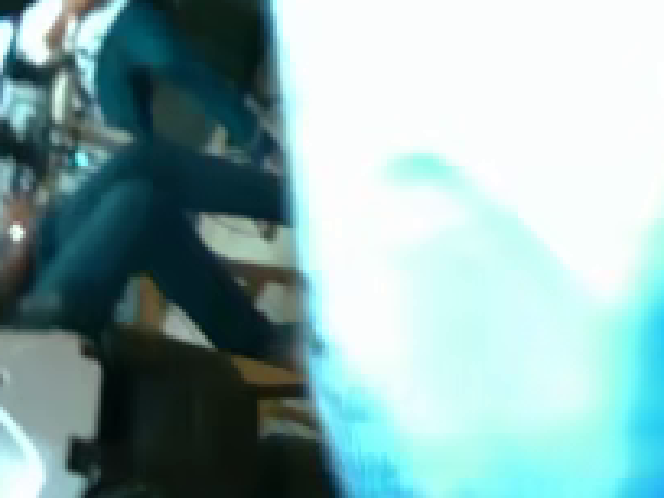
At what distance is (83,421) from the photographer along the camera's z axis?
0.379 meters

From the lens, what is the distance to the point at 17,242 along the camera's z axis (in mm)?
2131

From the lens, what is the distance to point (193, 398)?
40.7 cm

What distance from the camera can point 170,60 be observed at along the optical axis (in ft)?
11.111

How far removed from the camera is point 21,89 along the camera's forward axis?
2524 mm
